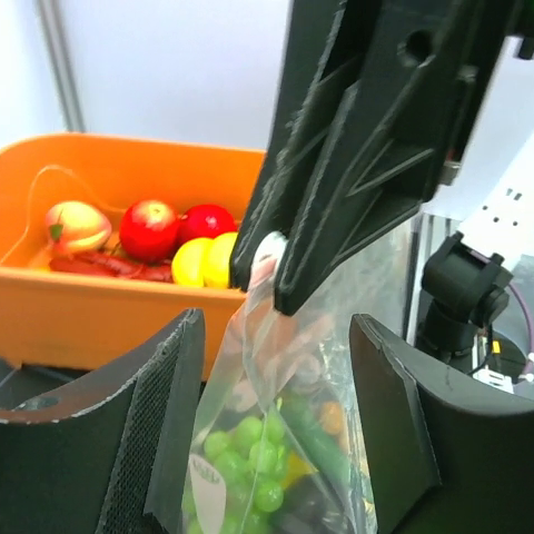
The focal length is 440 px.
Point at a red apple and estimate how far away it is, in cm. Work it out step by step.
Position in the image: (150, 223)
Opposite edges: (143, 260), (155, 200)
Apparent span = √((155 - 143)² + (260 - 200)²) = 61 px
Actual span ≈ 8.0 cm
Distance from the camera = focal length × actual span / apparent span = 440 × 8.0 / 61 = 57.7 cm
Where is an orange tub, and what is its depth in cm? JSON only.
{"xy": [42, 317], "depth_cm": 39.6}
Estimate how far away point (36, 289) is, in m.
0.366
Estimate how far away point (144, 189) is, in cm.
59.8
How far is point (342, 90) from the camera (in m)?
0.143
